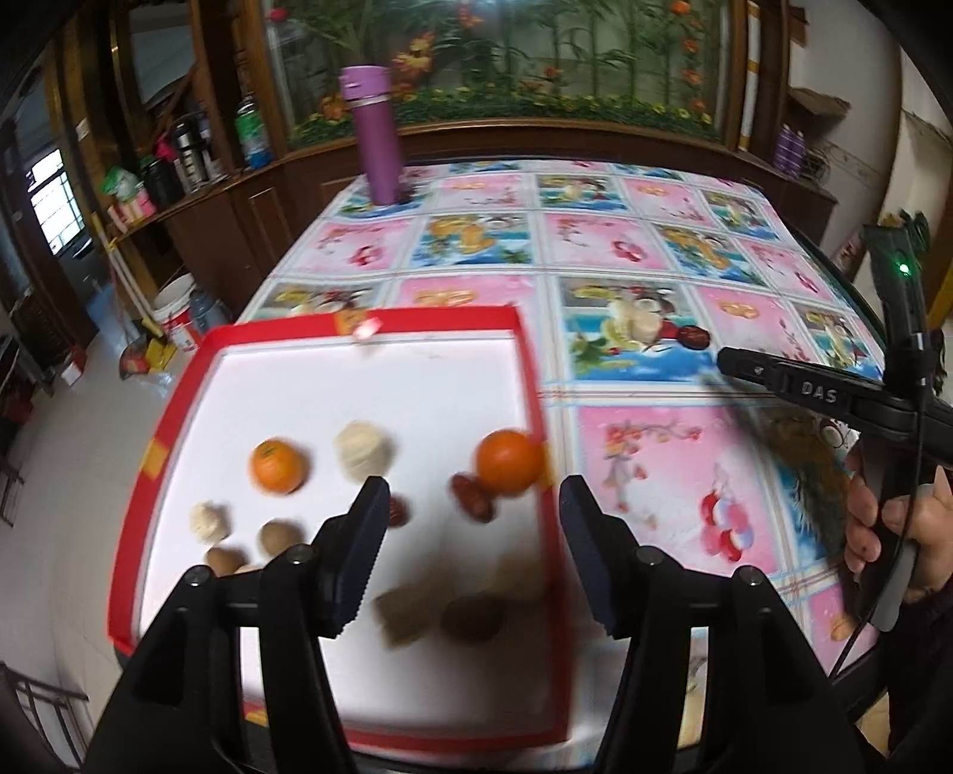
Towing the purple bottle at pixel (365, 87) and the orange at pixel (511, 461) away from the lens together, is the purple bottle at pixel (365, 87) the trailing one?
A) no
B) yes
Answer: A
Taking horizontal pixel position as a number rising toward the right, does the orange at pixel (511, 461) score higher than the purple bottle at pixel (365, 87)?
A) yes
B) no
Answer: A
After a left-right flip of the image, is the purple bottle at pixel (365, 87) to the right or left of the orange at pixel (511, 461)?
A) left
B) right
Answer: B
